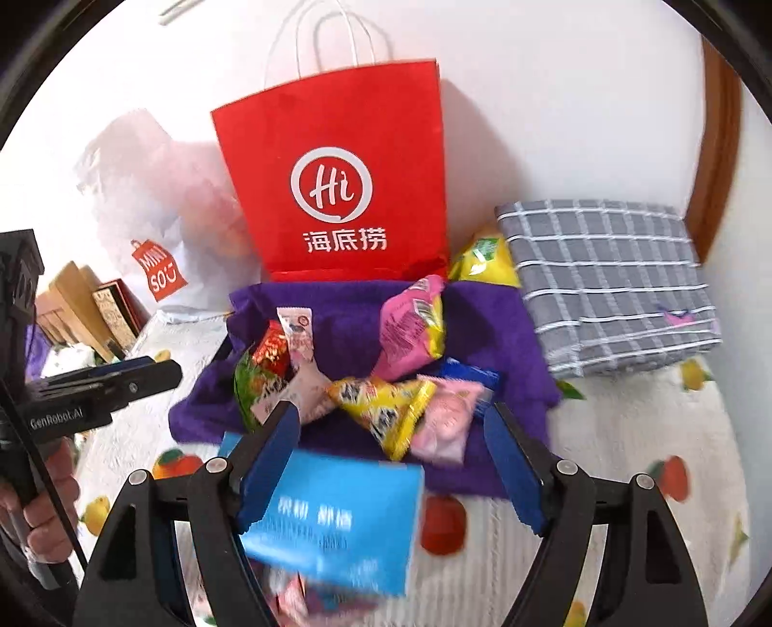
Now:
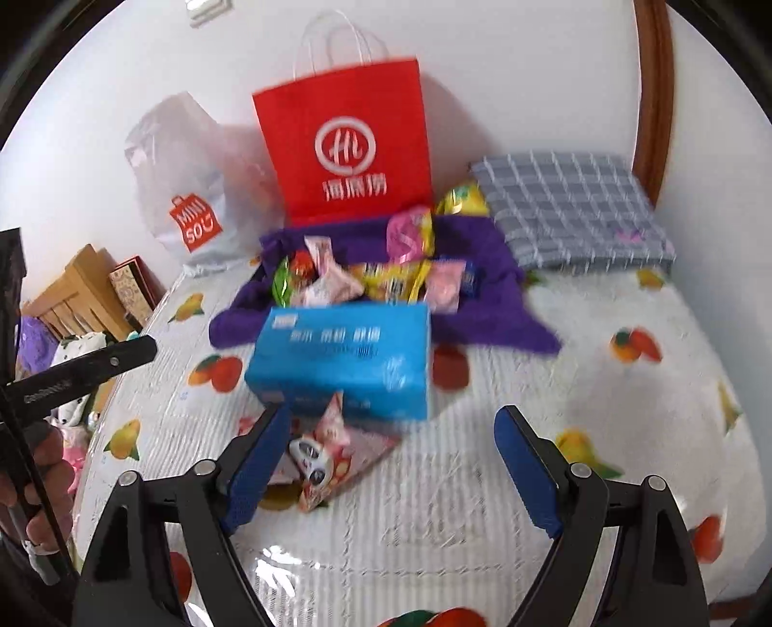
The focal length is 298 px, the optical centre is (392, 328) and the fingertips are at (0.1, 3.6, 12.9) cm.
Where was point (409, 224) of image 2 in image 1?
[410, 316]
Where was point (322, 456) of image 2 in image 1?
out of view
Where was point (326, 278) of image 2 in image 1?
[297, 384]
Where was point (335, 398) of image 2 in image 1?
[296, 579]
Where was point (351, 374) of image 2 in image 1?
[313, 567]
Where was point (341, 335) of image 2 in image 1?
[303, 512]
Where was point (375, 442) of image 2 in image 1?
[343, 620]
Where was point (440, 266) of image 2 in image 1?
[448, 383]
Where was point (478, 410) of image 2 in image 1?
[468, 584]
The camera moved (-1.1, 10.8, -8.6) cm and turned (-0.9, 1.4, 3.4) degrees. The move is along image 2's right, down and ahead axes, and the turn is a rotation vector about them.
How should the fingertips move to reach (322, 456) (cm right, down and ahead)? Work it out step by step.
Match in image 1: out of view, so can't triangulate
Estimated depth ≈ 18.3 cm
Right of the camera ≈ -4.7 cm
Down from the camera ≈ 8.6 cm
From the fingertips = (right, down, depth) - fingertips = (-4.7, 8.6, 18.3) - (0.1, 3.6, 12.9) = (-4.8, 5.0, 5.4) cm
If I closed now, would that point be between the fingertips? no
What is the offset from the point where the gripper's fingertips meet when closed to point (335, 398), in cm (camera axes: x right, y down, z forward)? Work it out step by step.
Match in image 1: (296, 579)
Lens distortion: too large to triangulate
Estimated depth ≈ 21.7 cm
Right of the camera ≈ -4.3 cm
Down from the camera ≈ 5.2 cm
From the fingertips = (right, down, depth) - fingertips = (-4.3, 5.2, 21.7) - (0.1, 3.6, 12.9) = (-4.4, 1.6, 8.8) cm
If I closed now, would that point be between the fingertips? no
